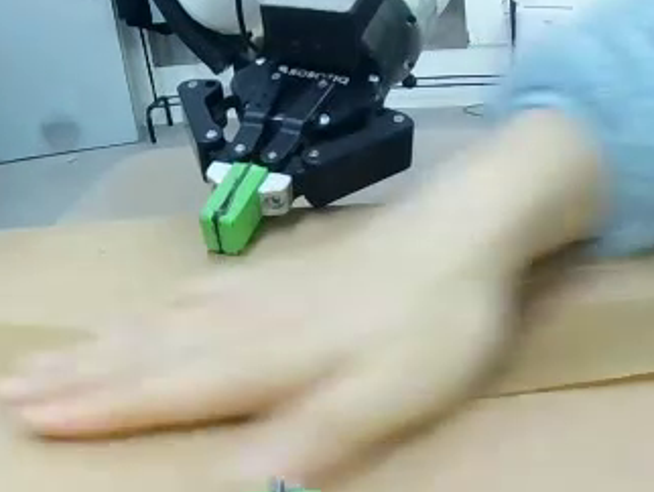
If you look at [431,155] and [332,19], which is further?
[431,155]

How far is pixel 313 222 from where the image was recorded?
1.111 ft

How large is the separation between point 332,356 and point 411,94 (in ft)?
12.705

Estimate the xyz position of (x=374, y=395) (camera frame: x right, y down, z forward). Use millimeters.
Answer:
(13, 39, 188)

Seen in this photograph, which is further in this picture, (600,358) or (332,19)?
(332,19)

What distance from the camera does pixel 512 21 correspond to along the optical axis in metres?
3.719

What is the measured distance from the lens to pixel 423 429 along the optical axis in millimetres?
195

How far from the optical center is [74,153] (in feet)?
13.074

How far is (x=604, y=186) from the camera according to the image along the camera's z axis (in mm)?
255

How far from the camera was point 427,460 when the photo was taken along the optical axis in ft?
0.600

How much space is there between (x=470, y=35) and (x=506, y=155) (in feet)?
12.495

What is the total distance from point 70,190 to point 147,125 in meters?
0.814

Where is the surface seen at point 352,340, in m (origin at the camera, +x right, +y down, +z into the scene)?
(0.007, 0.026, 0.203)

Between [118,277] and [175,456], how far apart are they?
128mm

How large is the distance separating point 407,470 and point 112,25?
3895 mm

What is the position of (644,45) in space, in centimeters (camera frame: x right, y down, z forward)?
(12.2, -7.8, 25.4)

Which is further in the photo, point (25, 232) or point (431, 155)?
point (431, 155)

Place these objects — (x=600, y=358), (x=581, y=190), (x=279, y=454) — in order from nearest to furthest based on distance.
(x=279, y=454)
(x=600, y=358)
(x=581, y=190)

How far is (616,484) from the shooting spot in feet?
0.549

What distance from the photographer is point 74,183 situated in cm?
350.3

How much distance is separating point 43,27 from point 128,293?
3874 mm

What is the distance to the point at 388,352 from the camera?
19.8 centimetres

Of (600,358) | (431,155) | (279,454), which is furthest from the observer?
(431,155)
